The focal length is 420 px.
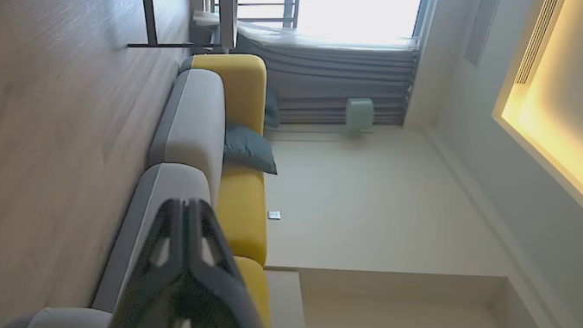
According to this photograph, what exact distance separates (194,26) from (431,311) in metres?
2.688

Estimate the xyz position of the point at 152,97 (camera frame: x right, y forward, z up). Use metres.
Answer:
(-0.712, 2.071, 0.346)

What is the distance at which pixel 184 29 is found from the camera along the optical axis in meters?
2.994

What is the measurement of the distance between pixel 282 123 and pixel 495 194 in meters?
1.756

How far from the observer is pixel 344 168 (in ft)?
11.473

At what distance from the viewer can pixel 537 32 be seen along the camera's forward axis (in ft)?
9.172

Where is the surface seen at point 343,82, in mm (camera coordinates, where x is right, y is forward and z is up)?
(427, 3835, 710)

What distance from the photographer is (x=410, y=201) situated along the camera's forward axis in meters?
3.222

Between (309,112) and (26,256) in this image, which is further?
(309,112)

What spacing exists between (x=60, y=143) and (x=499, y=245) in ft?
8.986

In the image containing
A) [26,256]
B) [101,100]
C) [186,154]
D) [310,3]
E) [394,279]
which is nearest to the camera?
[26,256]

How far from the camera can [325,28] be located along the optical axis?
3.775 meters

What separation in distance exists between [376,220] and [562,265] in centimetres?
99.5

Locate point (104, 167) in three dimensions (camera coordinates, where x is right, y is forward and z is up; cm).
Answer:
(-65.7, 139.6, -1.4)

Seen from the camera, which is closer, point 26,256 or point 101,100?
point 26,256

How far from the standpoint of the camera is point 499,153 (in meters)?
3.139

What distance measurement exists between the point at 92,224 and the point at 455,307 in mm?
2335

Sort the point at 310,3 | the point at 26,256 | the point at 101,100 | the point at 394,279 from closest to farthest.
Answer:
the point at 26,256, the point at 101,100, the point at 394,279, the point at 310,3

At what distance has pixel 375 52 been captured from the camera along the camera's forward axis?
371.6 cm

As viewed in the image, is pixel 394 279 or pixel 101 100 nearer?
pixel 101 100

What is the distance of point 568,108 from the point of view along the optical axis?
8.727 ft

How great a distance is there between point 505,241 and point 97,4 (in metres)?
2.743

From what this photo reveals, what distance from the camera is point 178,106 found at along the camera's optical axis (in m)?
2.306
